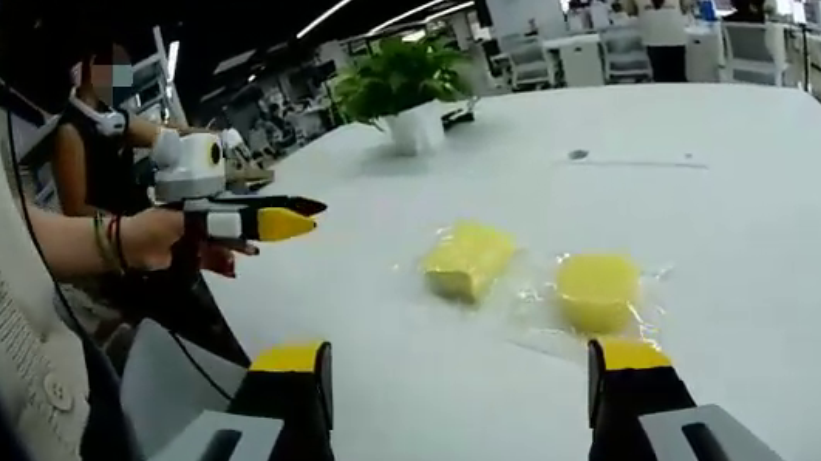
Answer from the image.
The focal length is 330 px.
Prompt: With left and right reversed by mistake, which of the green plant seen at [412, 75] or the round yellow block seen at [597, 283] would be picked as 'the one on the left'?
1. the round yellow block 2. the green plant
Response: 1

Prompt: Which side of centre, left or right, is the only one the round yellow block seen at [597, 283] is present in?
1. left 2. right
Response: 2

